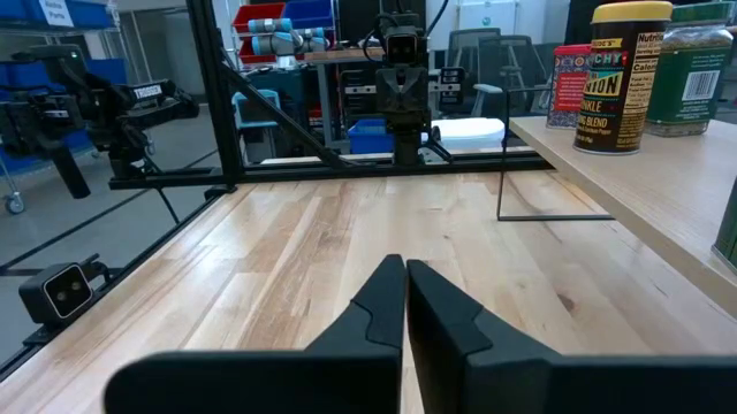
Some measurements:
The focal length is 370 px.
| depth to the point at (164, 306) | 15.6 inches. |
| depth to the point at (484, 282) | 15.7 inches. |
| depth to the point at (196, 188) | 31.9 inches. |
